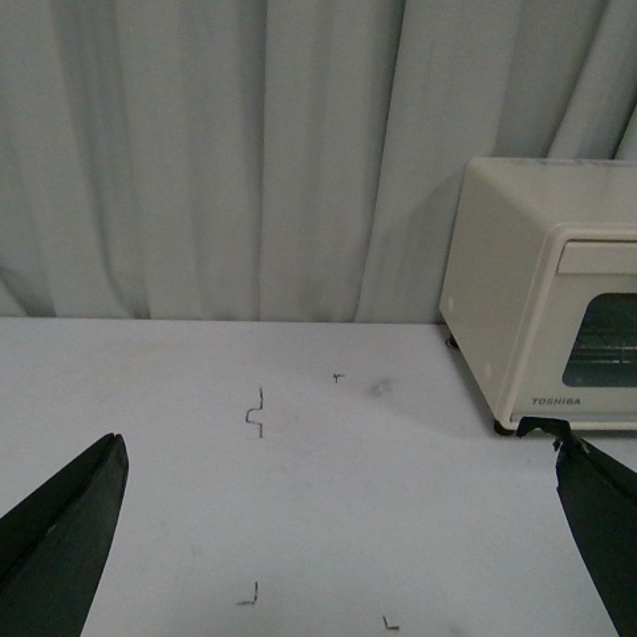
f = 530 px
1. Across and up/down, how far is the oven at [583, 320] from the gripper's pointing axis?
230 mm to the right; 136 mm down.
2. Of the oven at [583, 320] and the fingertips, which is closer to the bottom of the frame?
The fingertips.
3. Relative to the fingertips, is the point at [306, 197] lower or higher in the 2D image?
Higher.
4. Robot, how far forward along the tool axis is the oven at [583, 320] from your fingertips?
287 mm.
